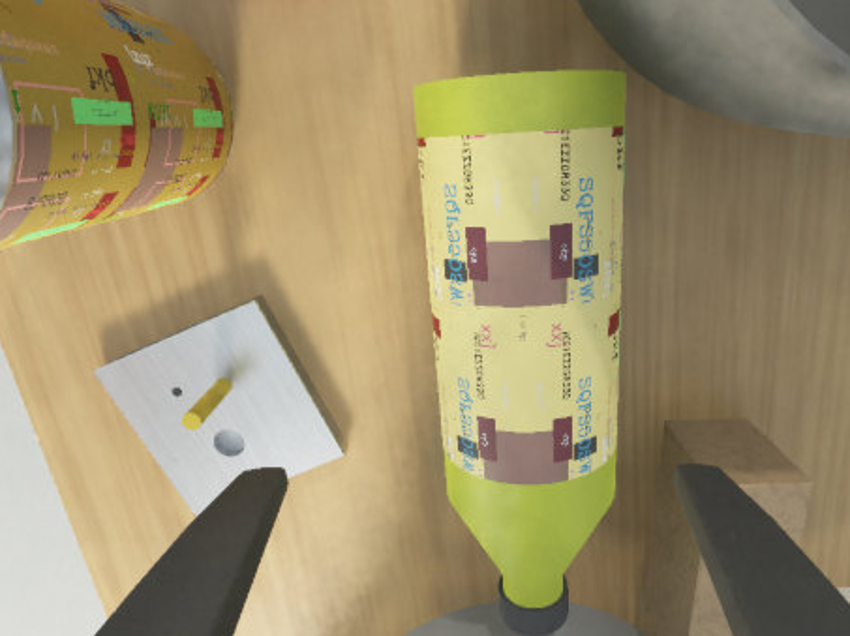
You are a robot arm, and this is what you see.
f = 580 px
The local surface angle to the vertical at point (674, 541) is 0 deg.
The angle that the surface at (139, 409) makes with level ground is 0 deg.
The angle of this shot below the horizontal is 72 deg.
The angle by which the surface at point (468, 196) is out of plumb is 56 deg.
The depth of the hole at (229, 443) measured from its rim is 5 millimetres.
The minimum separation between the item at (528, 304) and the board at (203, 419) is 49 millimetres.
